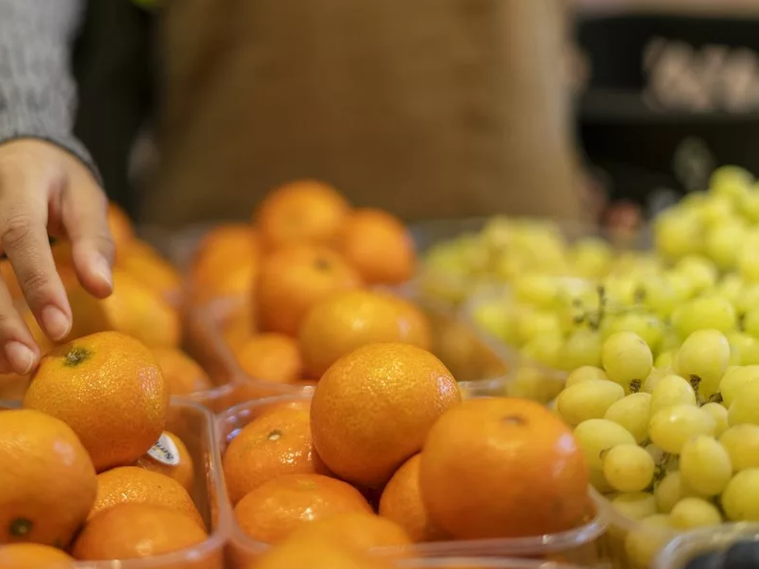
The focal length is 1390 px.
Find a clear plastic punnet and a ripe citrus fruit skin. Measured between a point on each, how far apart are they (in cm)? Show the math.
Clear plastic punnet: pixel (478, 547), depth ≈ 50.9 cm
Ripe citrus fruit skin: pixel (502, 472), depth ≈ 50.9 cm
Gap in the image plane ≈ 2.9 cm
Depth gap = 50.9 - 50.9 = 0.0 cm
Total distance = √(gap in the image plane² + depth gap²) = √(2.9² + 0.0²) = 2.9 cm
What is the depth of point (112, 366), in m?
0.579
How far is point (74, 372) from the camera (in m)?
0.578
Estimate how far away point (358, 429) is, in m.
0.564
